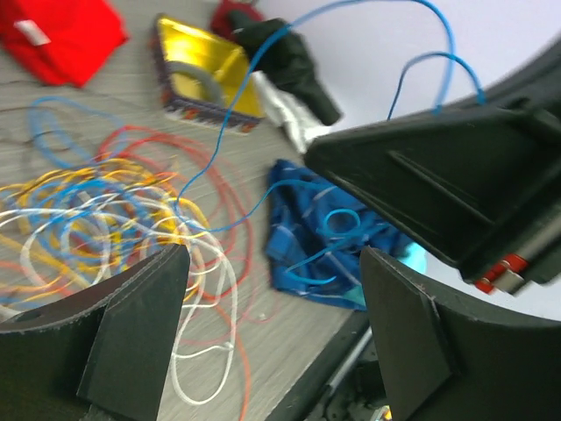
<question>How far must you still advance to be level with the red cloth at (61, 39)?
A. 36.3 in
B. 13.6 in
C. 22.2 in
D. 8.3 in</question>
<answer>B. 13.6 in</answer>
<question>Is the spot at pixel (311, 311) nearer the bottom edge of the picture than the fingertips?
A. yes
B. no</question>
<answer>A. yes</answer>
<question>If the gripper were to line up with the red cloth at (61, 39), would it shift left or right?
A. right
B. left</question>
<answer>B. left</answer>
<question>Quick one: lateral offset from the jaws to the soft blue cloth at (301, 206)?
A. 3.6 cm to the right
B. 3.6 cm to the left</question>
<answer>A. 3.6 cm to the right</answer>
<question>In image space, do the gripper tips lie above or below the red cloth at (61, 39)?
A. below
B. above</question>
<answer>A. below</answer>
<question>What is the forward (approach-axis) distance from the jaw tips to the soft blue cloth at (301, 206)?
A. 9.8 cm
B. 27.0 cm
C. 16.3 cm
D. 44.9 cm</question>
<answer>B. 27.0 cm</answer>
